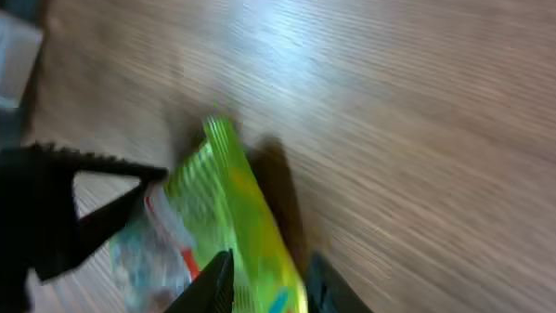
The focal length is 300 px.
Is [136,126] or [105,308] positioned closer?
[136,126]

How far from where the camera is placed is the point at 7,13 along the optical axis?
294 millimetres

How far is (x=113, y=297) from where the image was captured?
0.263 m

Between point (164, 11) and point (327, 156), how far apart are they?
0.165 m

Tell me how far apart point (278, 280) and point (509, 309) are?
97mm

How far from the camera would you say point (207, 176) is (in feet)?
0.517

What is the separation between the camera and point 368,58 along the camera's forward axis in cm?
15.1

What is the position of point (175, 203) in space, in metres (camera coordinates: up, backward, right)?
(-0.026, -0.167, -0.057)

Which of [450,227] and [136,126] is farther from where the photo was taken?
[136,126]

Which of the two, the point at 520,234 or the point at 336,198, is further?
the point at 336,198

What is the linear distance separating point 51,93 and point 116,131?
0.120 metres

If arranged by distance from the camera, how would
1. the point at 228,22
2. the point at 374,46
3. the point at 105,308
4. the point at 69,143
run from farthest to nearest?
the point at 69,143
the point at 105,308
the point at 228,22
the point at 374,46

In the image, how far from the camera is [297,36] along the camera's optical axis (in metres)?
0.169

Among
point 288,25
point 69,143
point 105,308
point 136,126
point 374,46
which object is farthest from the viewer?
point 69,143

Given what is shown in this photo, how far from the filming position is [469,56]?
0.131 metres

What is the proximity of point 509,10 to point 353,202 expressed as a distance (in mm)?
105

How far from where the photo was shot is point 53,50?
30.2 cm

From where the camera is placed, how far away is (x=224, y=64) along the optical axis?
0.195 meters

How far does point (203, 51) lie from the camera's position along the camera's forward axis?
20.3 centimetres

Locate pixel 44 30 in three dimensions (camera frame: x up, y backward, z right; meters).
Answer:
(0.135, -0.311, -0.250)

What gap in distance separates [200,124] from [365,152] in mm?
113

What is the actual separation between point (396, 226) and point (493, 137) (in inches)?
2.22

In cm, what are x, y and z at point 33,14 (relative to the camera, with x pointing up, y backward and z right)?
(15.4, -31.6, -26.5)
